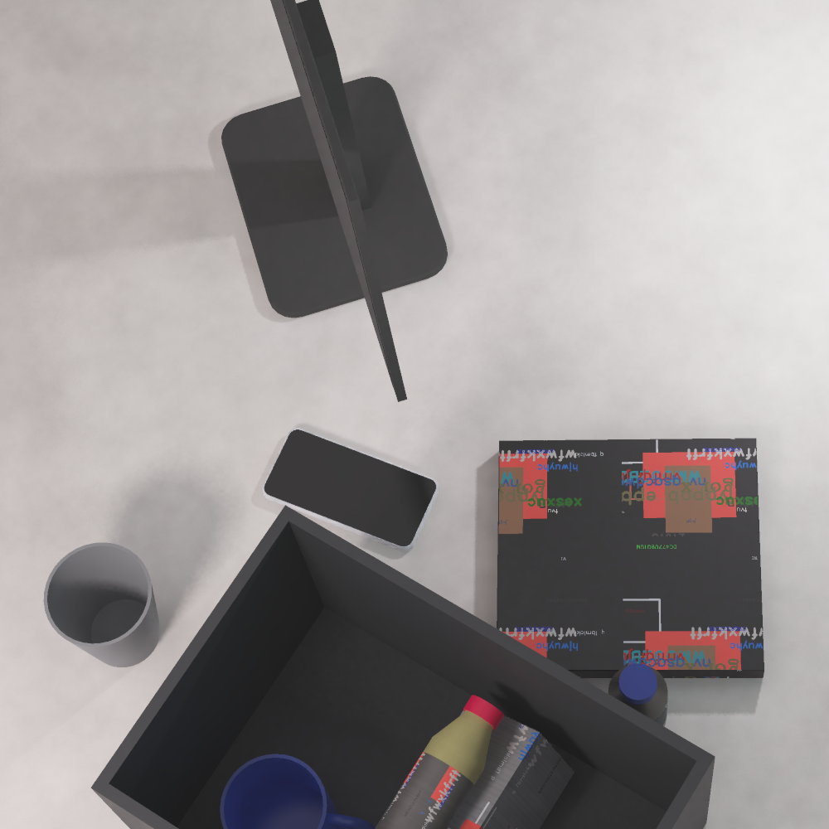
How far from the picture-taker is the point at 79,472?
2009mm

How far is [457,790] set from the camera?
174.0cm

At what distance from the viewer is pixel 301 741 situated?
74.50 inches

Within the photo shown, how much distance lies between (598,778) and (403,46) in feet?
2.401

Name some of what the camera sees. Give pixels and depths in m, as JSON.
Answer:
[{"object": "monitor", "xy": [302, 196], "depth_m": 2.085}, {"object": "cup", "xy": [104, 603], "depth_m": 1.950}]

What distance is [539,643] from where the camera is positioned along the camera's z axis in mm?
1886

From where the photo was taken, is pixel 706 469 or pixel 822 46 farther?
pixel 822 46

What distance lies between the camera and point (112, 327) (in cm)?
206.2

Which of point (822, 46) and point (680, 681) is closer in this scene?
point (680, 681)

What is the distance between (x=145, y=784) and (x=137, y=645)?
0.540 feet

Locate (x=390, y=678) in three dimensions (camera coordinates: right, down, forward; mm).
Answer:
(-21, 223, 1906)

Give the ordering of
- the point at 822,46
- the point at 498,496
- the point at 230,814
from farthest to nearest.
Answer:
the point at 822,46
the point at 498,496
the point at 230,814

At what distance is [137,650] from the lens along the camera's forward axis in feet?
6.209

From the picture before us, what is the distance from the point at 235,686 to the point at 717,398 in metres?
0.499

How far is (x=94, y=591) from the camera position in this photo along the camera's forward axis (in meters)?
1.927

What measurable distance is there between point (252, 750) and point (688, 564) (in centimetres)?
39.9

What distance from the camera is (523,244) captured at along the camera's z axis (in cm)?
205.6

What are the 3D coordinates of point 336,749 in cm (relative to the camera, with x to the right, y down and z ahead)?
(-6.5, 28.0, 188.7)
